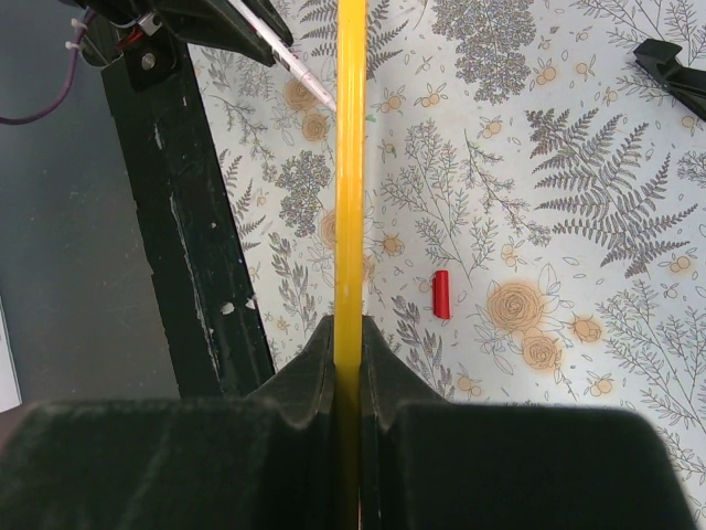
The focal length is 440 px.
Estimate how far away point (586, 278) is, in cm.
34.1
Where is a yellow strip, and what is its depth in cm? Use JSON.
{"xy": [356, 74], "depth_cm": 10.0}
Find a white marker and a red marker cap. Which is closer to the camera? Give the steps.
White marker: at (288, 60), depth ≈ 25.3 cm
Red marker cap: at (439, 284), depth ≈ 37.3 cm
Comparison: 25.3 < 37.3
Answer: white marker
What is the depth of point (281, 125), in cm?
44.0
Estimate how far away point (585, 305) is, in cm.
34.1
